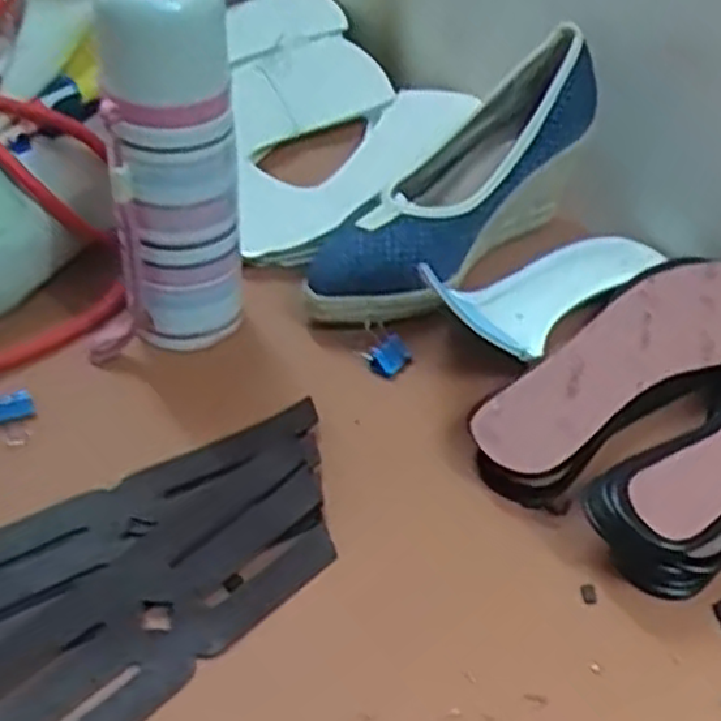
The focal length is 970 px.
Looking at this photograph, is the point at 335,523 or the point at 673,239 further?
the point at 673,239

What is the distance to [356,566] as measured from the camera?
1.505ft

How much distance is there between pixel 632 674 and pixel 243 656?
0.578 feet

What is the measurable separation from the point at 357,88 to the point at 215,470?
0.421m

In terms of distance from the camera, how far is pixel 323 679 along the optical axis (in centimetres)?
41.7

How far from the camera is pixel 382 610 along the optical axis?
0.439m

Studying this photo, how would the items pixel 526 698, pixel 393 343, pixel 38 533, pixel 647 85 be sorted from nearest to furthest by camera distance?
1. pixel 526 698
2. pixel 38 533
3. pixel 393 343
4. pixel 647 85

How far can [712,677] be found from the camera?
42.8 cm

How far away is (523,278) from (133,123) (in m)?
0.260

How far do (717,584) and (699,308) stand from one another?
18.2cm

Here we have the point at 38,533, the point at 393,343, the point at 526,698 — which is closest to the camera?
the point at 526,698

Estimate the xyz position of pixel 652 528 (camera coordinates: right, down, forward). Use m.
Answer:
(0.132, 0.076, 0.431)

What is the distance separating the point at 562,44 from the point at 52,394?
1.149 feet

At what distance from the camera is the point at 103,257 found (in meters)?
0.565

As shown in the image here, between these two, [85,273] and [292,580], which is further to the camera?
[85,273]

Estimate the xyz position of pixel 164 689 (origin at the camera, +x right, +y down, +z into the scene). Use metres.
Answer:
(-0.084, 0.142, 0.416)

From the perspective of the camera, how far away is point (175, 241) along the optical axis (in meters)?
0.513

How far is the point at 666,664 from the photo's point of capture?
433 millimetres

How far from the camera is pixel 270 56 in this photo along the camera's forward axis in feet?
2.286

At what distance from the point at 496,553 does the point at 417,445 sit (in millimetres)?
72

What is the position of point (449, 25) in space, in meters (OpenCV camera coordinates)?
(0.065, -0.244, 0.727)

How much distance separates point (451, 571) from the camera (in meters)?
0.455

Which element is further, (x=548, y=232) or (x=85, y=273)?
(x=548, y=232)
